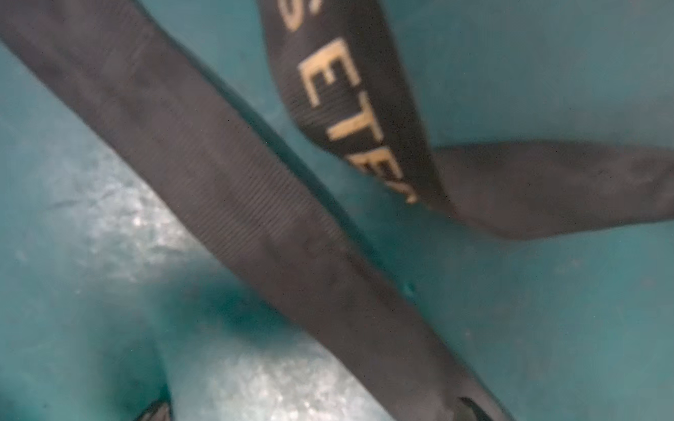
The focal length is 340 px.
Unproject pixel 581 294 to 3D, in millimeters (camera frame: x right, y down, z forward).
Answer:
(65, 21, 96)

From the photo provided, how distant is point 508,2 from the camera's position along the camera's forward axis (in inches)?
3.08

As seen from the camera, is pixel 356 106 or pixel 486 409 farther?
pixel 486 409

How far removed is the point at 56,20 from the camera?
6.6 cm

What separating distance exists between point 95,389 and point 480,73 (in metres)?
0.12

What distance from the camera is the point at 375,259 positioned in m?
0.09

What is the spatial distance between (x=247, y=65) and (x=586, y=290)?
101 mm

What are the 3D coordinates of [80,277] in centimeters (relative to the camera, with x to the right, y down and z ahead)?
(-6.3, 1.5, 7.7)

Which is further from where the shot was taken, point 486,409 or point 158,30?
point 486,409

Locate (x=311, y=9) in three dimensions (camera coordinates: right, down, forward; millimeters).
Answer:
(-5, -35, 66)

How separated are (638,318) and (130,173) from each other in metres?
0.14

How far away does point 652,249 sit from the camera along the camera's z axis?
96 millimetres

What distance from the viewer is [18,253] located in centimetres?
7.4

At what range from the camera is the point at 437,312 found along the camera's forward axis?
3.63 inches

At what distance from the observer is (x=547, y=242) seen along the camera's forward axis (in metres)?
0.09

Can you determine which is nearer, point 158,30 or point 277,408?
point 158,30

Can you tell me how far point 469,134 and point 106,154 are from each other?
83mm

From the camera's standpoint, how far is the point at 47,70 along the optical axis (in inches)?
2.66

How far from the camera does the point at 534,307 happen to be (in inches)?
3.76

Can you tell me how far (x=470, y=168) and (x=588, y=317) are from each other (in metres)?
0.06
